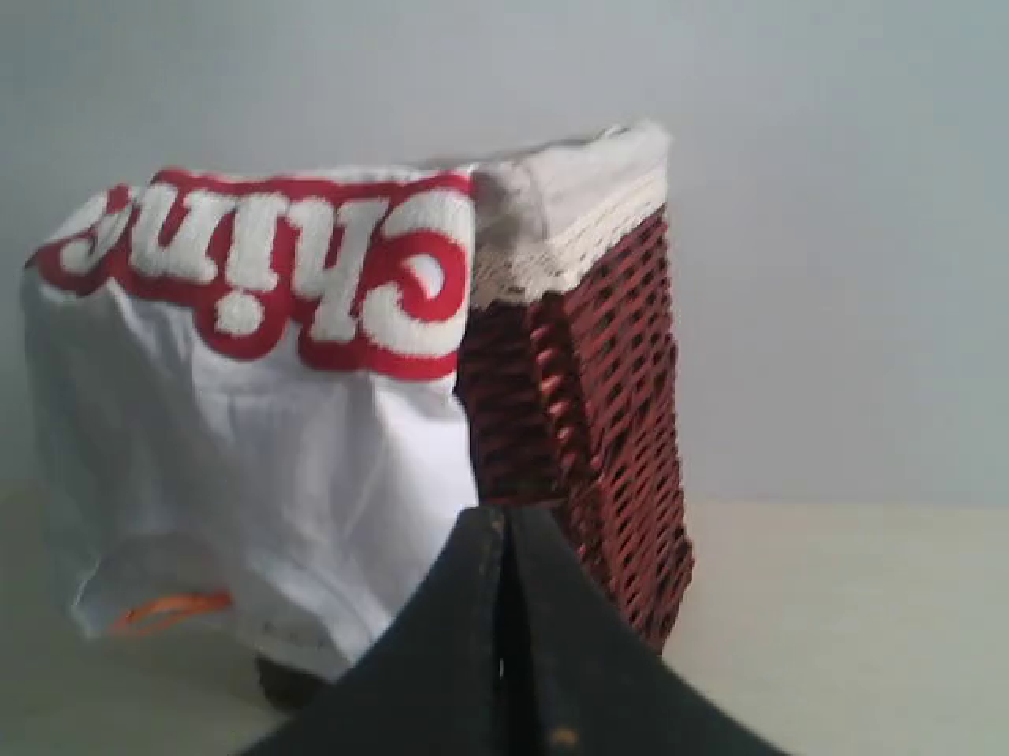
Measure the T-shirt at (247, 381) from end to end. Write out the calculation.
Actual size ≈ 22.2 cm
Endpoints: (247, 176), (249, 642)
Size in pixels = √((249 − 247)² + (642 − 176)²) = 466 px
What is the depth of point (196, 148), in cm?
75.6
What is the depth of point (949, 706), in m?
0.470
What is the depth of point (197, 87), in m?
0.729
